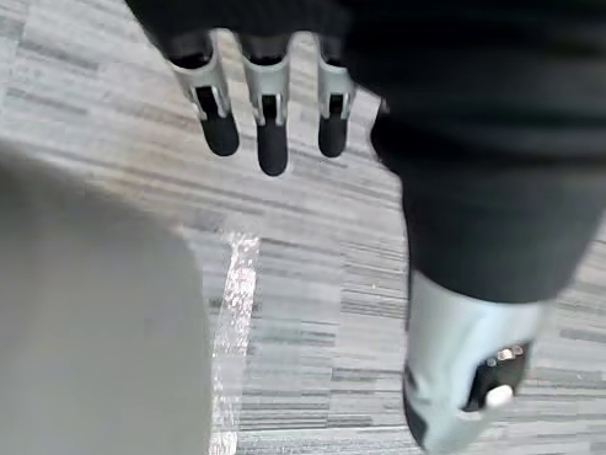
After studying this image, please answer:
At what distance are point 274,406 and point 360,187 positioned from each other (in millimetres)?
407

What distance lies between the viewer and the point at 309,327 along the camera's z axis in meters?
0.635

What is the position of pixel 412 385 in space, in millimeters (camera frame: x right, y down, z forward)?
(27, 39, 91)

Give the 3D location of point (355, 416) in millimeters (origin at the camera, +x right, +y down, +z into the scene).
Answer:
(96, 339, 665)

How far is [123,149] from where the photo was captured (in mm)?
529

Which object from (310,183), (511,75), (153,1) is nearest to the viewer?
(511,75)

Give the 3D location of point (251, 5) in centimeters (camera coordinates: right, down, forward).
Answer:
(-1.2, -5.3, 9.0)

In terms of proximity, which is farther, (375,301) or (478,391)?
(375,301)

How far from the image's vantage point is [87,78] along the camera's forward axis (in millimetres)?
519

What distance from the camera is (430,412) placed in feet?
0.298

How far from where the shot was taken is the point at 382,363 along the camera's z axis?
69.4 centimetres

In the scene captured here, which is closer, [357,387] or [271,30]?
[271,30]

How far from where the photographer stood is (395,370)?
704 millimetres

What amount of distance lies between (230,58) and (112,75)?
0.179 metres

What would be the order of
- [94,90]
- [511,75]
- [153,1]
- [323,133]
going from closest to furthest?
[511,75], [153,1], [323,133], [94,90]

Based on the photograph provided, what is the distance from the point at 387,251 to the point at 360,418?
1.013ft

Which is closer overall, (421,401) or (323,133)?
(421,401)

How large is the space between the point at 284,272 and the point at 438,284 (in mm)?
556

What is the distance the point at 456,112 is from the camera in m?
0.059

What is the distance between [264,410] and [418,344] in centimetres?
58.6

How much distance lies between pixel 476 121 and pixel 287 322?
0.590 m

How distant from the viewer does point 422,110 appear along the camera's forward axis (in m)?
0.062

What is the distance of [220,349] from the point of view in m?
0.571
